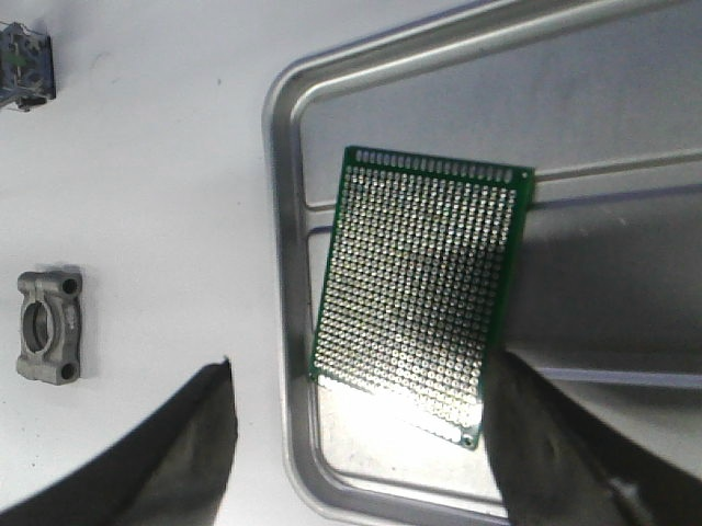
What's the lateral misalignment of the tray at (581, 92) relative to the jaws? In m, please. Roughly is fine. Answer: 0.06 m right
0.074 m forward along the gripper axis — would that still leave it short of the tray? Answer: no
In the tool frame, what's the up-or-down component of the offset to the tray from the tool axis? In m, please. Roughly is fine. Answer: 0.06 m up
